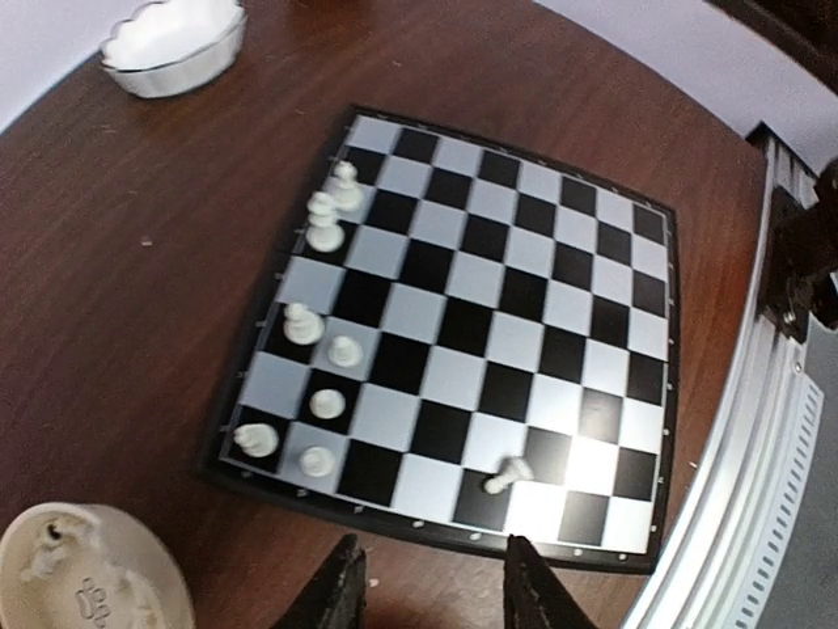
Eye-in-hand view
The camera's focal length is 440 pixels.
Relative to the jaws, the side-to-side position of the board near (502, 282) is 4.2 cm right.
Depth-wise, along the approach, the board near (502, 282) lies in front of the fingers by 19.8 cm.
